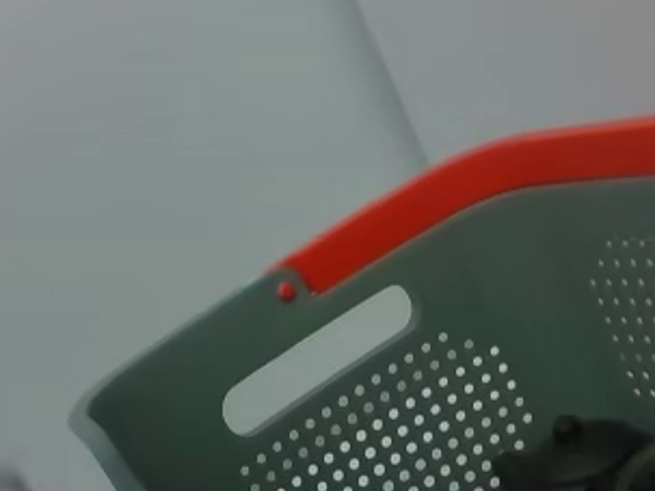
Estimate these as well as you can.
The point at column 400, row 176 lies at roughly 90.5 cm from the camera.
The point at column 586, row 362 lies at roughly 62.3 cm from the camera.
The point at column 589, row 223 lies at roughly 58.6 cm from the camera.
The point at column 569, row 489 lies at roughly 57.6 cm from the camera.
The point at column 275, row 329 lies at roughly 59.5 cm from the camera.
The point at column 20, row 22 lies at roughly 79.1 cm from the camera.
